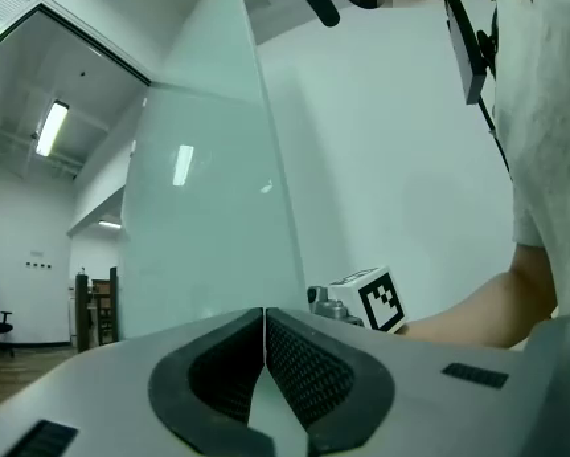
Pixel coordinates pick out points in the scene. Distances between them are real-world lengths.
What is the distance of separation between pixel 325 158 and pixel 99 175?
9.470 feet

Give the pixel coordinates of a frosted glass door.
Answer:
(204,182)

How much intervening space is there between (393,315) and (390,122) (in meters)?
0.701

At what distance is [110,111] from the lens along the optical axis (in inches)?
78.39

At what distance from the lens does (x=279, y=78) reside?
863 mm

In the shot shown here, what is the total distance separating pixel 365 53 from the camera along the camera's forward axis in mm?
713

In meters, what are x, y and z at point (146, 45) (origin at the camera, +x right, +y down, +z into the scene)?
(-0.872, -1.181, 0.801)

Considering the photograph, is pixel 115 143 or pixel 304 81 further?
pixel 115 143

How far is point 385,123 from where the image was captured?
644 mm

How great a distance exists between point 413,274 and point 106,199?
270.2cm

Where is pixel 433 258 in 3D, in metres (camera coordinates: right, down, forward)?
(0.460, 0.099, 0.556)

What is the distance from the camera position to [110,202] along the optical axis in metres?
1.788

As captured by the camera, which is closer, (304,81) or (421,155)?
(421,155)

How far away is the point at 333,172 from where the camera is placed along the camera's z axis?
27.76 inches

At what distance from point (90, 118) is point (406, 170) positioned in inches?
149.98

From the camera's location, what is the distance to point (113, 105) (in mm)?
1927

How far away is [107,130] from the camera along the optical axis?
220.1 centimetres

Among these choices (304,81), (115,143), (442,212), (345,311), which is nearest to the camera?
(345,311)
